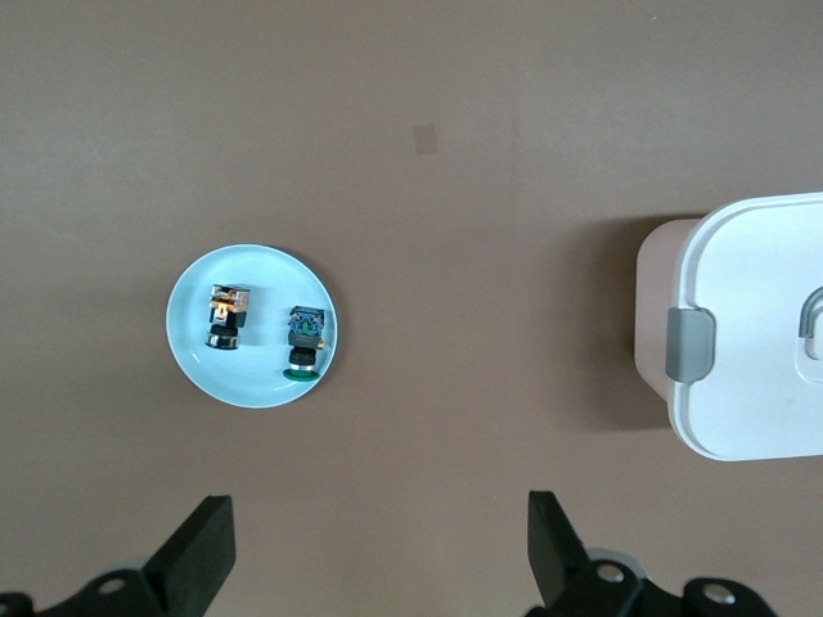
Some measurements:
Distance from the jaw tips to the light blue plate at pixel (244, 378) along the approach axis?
15.9 inches
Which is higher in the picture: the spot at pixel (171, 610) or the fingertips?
the fingertips
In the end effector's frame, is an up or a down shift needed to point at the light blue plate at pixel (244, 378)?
down
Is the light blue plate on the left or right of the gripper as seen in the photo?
left
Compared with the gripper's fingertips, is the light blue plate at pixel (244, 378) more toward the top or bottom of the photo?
top
